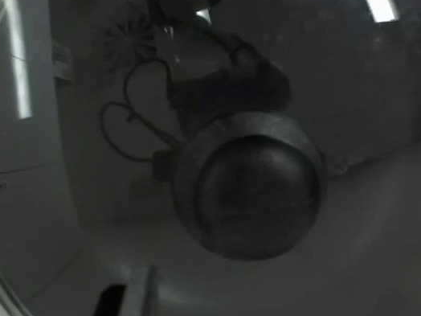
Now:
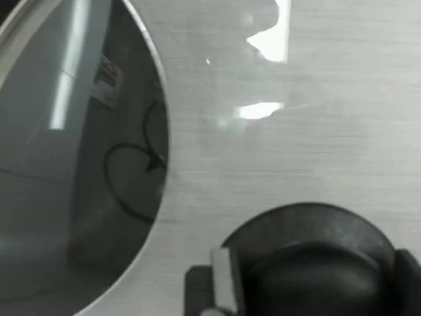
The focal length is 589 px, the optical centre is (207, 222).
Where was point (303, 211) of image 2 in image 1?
moved
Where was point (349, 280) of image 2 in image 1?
moved
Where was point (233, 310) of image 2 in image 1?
on the gripper
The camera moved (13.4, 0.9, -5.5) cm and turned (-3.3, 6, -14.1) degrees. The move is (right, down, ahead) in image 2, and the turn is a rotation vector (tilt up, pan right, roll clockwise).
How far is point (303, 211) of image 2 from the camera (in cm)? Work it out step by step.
Same point in image 1: it moved, so can't triangulate
Estimated depth ≈ 16.9 cm
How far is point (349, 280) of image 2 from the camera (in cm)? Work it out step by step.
Same point in image 1: it moved, so can't triangulate
Estimated depth ≈ 15.5 cm
